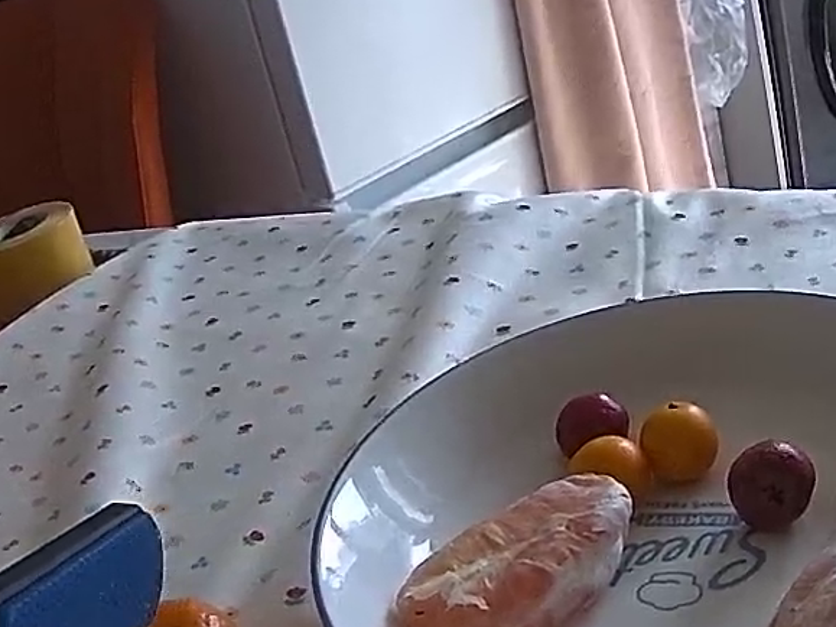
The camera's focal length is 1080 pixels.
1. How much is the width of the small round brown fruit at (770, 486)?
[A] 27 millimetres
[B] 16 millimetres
[A]
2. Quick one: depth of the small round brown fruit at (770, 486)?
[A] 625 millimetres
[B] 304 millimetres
[B]
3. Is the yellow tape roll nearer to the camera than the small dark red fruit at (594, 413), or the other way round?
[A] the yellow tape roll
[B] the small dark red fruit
[B]
